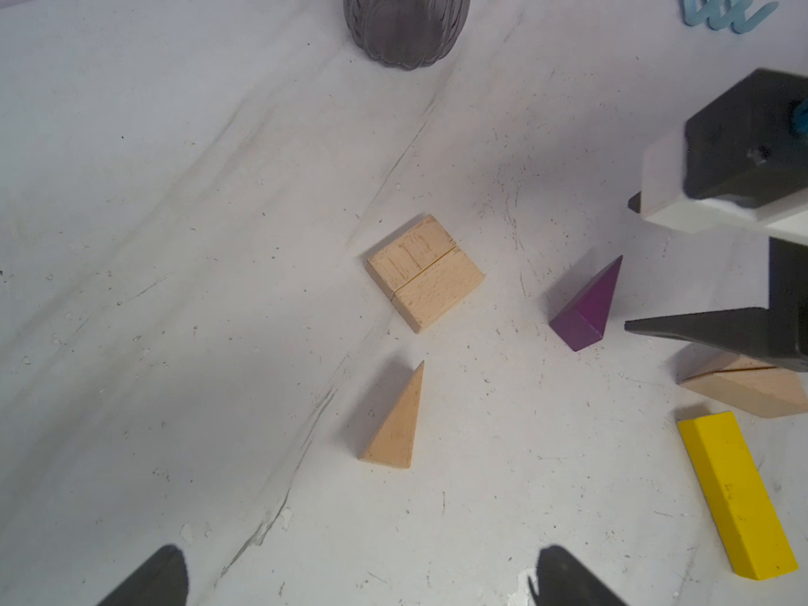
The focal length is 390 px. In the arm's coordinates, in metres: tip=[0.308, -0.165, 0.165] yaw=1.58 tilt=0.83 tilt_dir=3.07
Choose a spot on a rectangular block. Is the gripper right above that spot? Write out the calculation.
Rectangular block: at (747, 522)
Going straight down, the gripper lands at: (346, 531)
Offset right in the picture ≈ 0.240 m
Offset up in the picture ≈ 0.003 m
Picture right, in the arm's axes = (cos(yaw), sin(yaw)) = (cos(1.58), sin(1.58)) = (-0.009, 1.000)
Picture up, in the arm's axes = (-sin(yaw), cos(yaw)) = (-1.000, -0.009)
Move = offset right * picture right + offset up * picture up = 0.240 * (-0.009, 1.000) + 0.003 * (-1.000, -0.009) = (-0.005, 0.240) m
New position = tip + move = (0.308, -0.165) + (-0.005, 0.240) = (0.303, 0.075) m
Distance to move = sqrt((-0.005)^2 + 0.240^2) = 0.240 m
Lined up (within 0.02 m)? 0.240 >= 0.02, so no
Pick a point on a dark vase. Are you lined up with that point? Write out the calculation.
Dark vase: at (404, 33)
Going straight down, the gripper lands at: (346, 531)
Offset right in the picture ≈ 0.041 m
Offset up in the picture ≈ 0.352 m
Picture right, in the arm's axes = (cos(yaw), sin(yaw)) = (cos(1.58), sin(1.58)) = (-0.009, 1.000)
Picture up, in the arm's axes = (-sin(yaw), cos(yaw)) = (-1.000, -0.009)
Move = offset right * picture right + offset up * picture up = 0.041 * (-0.009, 1.000) + 0.352 * (-1.000, -0.009) = (-0.352, 0.038) m
New position = tip + move = (0.308, -0.165) + (-0.352, 0.038) = (-0.044, -0.127) m
Distance to move = sqrt((-0.352)^2 + 0.038^2) = 0.354 m
Lined up (within 0.02 m)? 0.354 >= 0.02, so no
